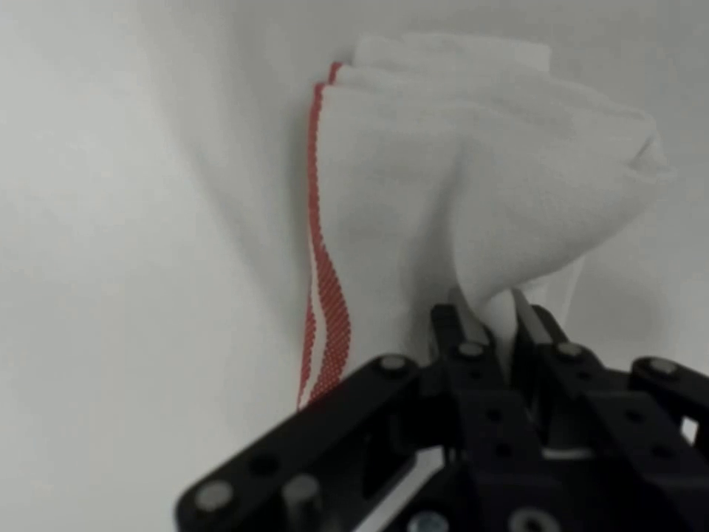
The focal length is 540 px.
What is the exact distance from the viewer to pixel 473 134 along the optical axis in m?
0.149

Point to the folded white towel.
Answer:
(422, 177)

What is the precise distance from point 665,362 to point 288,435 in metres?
0.086

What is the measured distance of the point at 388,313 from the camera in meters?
0.168

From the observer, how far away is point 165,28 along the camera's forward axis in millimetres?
181

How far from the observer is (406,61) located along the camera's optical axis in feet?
0.545

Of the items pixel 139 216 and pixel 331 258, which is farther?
pixel 139 216

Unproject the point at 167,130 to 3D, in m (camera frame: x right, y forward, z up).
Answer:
(-0.064, 0.191, 0.047)

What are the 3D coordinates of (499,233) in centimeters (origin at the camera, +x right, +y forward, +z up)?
(3.9, 14.4, 0.9)

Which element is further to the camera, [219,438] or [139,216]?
[219,438]

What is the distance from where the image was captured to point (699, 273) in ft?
0.581

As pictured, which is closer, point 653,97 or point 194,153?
point 653,97

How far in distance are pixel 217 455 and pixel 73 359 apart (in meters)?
0.070

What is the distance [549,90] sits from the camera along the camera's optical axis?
0.151 metres

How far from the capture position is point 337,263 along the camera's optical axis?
0.171 metres

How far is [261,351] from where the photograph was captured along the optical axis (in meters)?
0.213

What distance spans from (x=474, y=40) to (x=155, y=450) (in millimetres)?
203

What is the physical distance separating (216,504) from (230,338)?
13.5cm
